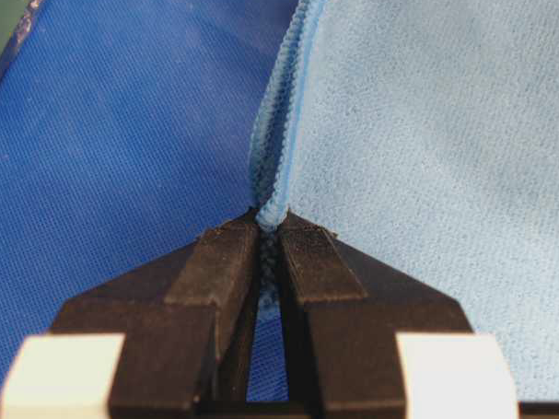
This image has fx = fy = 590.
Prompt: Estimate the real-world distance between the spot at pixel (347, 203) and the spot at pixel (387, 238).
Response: 1.5 cm

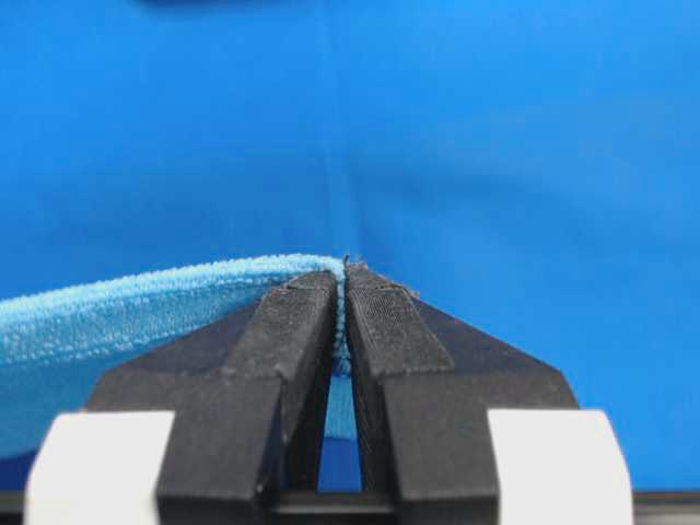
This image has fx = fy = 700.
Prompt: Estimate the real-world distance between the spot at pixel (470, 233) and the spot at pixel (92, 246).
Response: 13.5 cm

